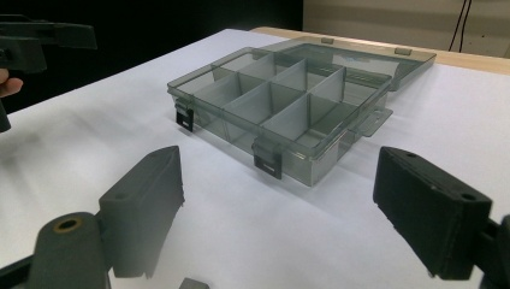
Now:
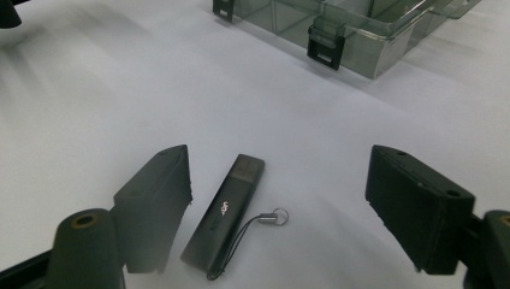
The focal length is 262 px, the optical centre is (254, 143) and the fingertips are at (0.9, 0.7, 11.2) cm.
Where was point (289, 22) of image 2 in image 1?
[239, 132]
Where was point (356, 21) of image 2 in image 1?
[287, 143]
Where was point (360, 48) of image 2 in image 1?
[295, 162]
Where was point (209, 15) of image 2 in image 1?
[174, 123]
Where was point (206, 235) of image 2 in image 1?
out of view
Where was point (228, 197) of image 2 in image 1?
out of view
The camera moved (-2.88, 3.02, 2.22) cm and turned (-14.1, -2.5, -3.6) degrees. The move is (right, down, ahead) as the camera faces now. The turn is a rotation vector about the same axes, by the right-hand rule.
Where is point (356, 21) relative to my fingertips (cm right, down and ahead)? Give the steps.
In image 1: (287, 143)
Lens distortion: small
Without the rotation = (287, 143) rotated by (14.1, 2.5, 3.6) degrees = (302, 80)
Disparity in y = 80 − 21 = 59 px
Pixels from centre = 80 − 143 = -63 px
Depth = (focal length × move down − pixels from centre × move ahead) / disparity = (262 × 3.02 − (-63) × 2.22) / 59 = (791.24 − (-139.86)) / 59 = 931.1 / 59 = 15.8 cm
Right of the camera ≈ 6.2 cm
Down from the camera ≈ -7.5 cm
From the fingertips = (right, down, depth) − fingertips = (6.2, -7.5, 15.8) − (0.9, 0.7, 11.2) = (5.3, -8.2, 4.6) cm
Between the fingers? no
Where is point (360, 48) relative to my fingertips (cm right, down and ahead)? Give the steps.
In image 1: (295, 162)
Lens distortion: small
Without the rotation = (295, 162) rotated by (14.1, 2.5, 3.6) degrees = (308, 100)
Disparity in x = 308 − 360 = -52 px
Pixels from centre = 308 − 254 = 54 px
Depth = (focal length × move right − pixels from centre × move ahead) / disparity = (262 × (-2.88) − 54 × 2.22) / (-52) = (-754.56 − 119.88) / (-52) = -874.44 / (-52) = 16.8 cm
Right of the camera = (x − centre x) × depth / focal length = (360 − 254) × 16.8 / 262 = 6.8 cm
Down from the camera = (y − centre y) × depth / focal length = (48 − 143) × 16.8 / 262 = -6.1 cm
From the fingertips = (right, down, depth) − fingertips = (6.8, -6.1, 16.8) − (0.9, 0.7, 11.2) = (5.9, -6.8, 5.6) cm
Between the fingers? no
